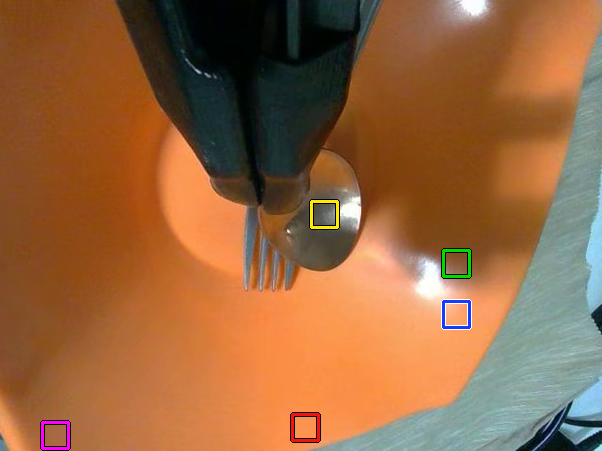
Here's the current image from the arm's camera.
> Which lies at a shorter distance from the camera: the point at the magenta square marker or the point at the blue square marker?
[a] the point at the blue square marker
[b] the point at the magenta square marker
b
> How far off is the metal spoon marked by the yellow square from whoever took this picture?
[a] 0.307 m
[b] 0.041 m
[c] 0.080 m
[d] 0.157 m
d
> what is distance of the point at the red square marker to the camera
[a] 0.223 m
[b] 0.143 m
b
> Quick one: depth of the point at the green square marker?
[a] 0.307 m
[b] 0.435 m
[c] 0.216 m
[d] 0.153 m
d
